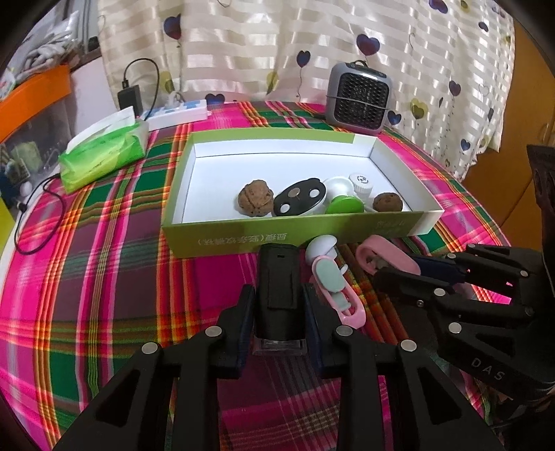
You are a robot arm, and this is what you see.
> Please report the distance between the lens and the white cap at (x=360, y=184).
19.5 cm
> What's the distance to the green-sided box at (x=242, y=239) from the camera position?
13.9 cm
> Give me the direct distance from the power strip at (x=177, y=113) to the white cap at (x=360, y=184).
33.1 cm
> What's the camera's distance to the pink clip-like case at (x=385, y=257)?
12.8 cm
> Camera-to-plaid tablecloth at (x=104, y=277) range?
12.5 cm
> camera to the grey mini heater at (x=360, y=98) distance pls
30.1 cm
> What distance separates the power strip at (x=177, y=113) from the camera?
30.6 cm
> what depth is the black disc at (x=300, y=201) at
16.7 cm
